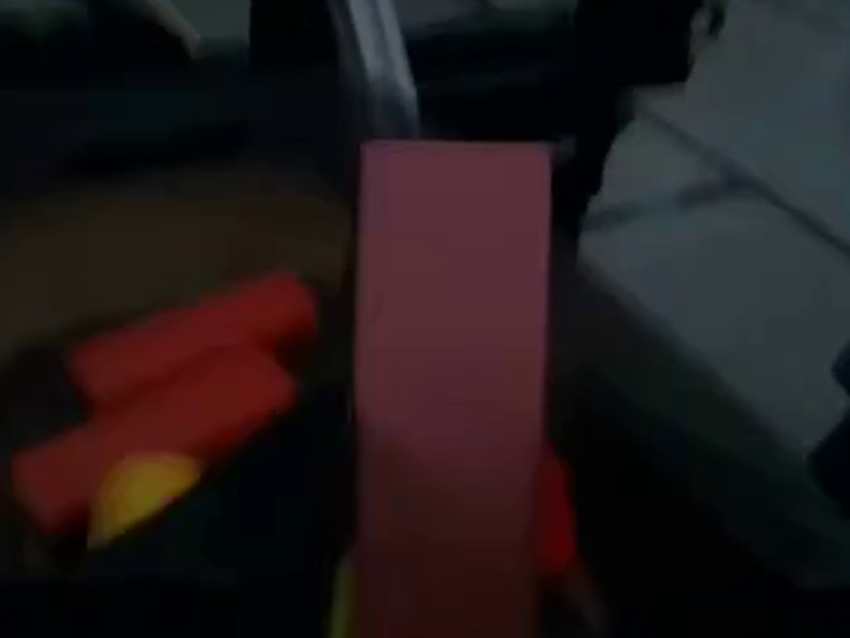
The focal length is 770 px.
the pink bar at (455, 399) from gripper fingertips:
2.1 centimetres.
